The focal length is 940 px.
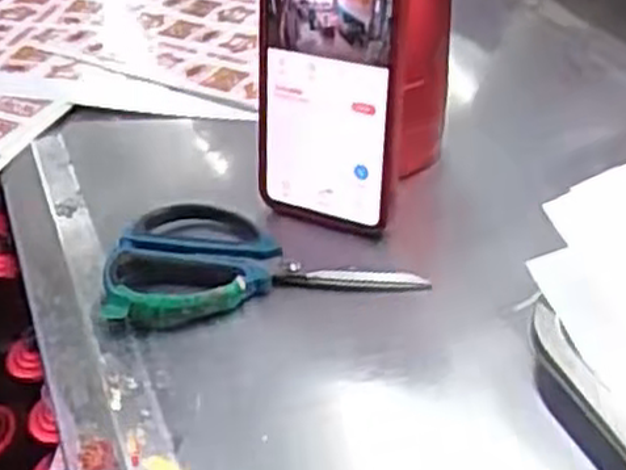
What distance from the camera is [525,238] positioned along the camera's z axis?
50.2 centimetres

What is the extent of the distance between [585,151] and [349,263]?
0.185 meters

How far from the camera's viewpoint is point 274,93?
518 mm

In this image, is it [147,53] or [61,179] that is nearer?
[61,179]

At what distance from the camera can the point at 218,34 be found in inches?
29.11

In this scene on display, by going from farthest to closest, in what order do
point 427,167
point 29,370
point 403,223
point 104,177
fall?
point 29,370 > point 104,177 > point 427,167 > point 403,223

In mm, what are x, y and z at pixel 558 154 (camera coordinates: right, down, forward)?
(151, -50, 580)

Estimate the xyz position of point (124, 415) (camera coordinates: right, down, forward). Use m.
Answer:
(-0.085, 0.081, 0.426)

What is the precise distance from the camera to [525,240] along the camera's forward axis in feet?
1.645

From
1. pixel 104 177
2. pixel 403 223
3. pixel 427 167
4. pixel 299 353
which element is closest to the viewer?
pixel 299 353

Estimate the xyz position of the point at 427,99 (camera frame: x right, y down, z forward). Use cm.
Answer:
(6.7, -8.0, 55.0)

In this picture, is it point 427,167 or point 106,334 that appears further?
point 427,167

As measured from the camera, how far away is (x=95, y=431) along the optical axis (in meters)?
0.417

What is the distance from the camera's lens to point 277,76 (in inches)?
20.20

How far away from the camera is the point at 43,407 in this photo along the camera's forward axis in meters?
1.044

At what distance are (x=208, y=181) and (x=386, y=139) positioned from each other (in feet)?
0.565

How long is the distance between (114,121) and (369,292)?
0.260 meters

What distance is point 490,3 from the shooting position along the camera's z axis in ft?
2.599

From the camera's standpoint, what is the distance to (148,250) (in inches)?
20.00

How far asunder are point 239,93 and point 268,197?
0.451ft

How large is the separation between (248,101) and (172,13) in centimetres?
17.8

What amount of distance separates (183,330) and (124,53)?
0.327 m

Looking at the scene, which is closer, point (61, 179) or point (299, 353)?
point (299, 353)
